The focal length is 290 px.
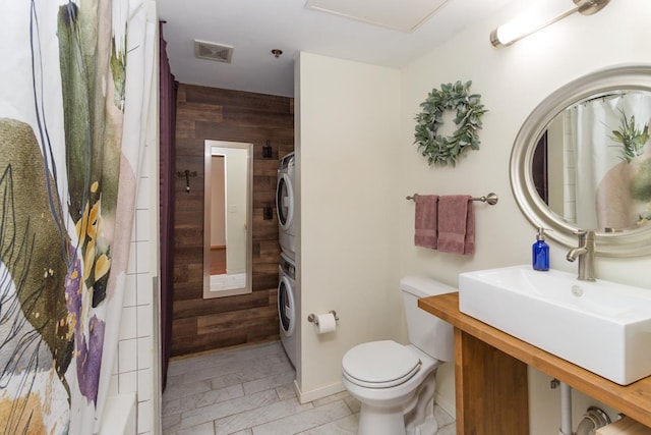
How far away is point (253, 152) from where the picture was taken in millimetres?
2695

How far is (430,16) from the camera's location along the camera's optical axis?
1.59 metres

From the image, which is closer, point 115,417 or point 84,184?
point 84,184

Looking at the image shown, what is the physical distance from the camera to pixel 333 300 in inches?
80.6

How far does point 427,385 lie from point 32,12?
2161mm

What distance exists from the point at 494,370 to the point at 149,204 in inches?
67.1

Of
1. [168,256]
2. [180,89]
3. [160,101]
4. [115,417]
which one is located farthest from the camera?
[180,89]

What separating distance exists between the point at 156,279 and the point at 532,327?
151 centimetres

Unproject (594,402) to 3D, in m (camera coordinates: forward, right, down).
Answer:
(1.19, 1.11, 0.76)

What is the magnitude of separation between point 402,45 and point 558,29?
2.84ft

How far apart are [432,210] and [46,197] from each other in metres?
1.75

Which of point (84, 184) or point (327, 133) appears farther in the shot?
point (327, 133)

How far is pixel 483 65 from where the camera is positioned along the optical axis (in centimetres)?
159

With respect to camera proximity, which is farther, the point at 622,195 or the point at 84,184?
the point at 622,195

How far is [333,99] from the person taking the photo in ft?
6.64

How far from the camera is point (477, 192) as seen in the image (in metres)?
1.65

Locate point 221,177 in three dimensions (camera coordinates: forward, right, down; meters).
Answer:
(2.60, -0.94, -0.36)

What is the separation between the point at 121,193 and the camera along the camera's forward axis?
1.05m

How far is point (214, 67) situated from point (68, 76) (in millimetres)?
1804

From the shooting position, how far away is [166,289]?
6.10 ft

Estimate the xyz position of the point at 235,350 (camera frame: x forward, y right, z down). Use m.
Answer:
(2.64, -0.82, 1.21)

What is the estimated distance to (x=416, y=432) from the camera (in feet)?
5.40

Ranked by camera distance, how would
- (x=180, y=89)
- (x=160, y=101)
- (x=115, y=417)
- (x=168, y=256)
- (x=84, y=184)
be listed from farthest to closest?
(x=180, y=89) → (x=168, y=256) → (x=160, y=101) → (x=115, y=417) → (x=84, y=184)
